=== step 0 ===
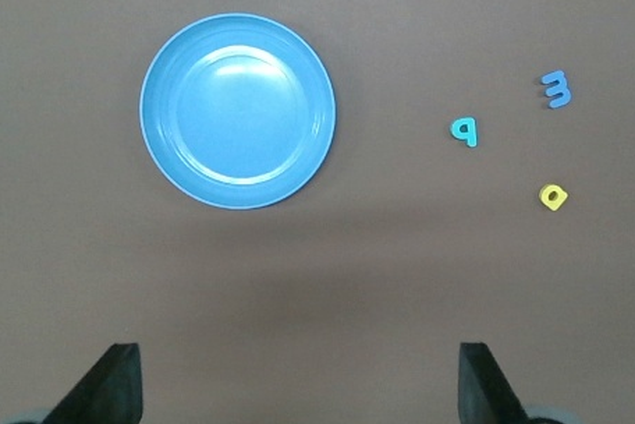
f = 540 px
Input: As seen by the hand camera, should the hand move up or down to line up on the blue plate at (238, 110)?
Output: Up
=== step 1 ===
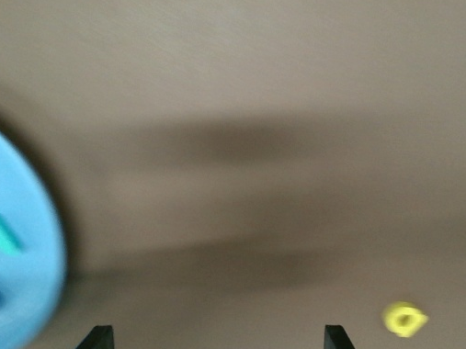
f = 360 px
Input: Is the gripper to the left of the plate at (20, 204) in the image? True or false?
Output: False
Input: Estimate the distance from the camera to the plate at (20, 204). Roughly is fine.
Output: 0.22 m
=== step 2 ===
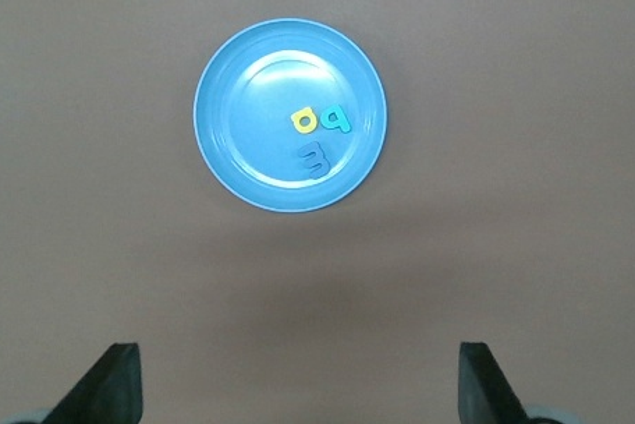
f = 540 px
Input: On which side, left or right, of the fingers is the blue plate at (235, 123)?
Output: Left
